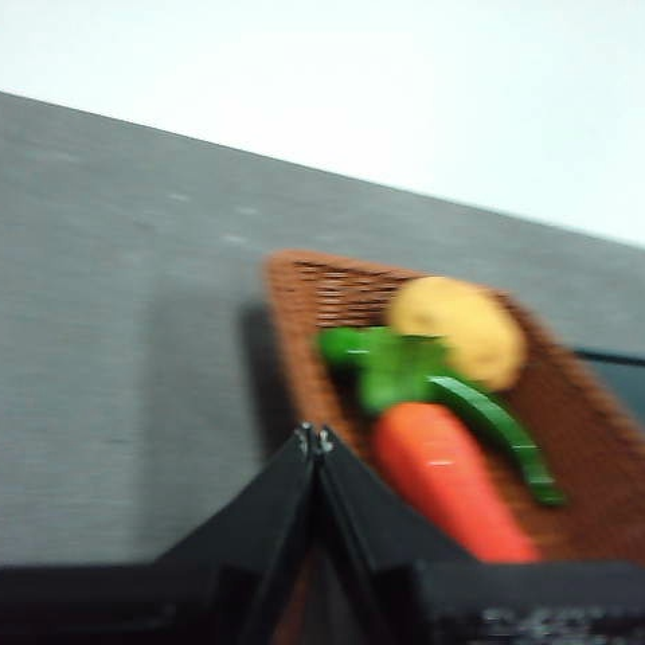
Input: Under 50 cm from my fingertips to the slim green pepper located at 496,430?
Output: yep
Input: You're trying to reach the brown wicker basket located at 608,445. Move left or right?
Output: My answer: right.
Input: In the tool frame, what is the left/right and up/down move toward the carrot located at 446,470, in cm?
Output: Go 6.0 cm right and 8.8 cm down.
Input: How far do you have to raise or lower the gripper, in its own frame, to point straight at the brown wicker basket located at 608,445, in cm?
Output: It's 10.2 cm down in the gripper's frame.
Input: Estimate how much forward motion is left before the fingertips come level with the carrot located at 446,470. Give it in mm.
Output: That'd be 121 mm.
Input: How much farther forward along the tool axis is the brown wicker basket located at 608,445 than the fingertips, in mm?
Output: 165 mm along the approach axis.
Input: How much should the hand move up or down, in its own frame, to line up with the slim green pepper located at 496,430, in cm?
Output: Go 10.6 cm down.
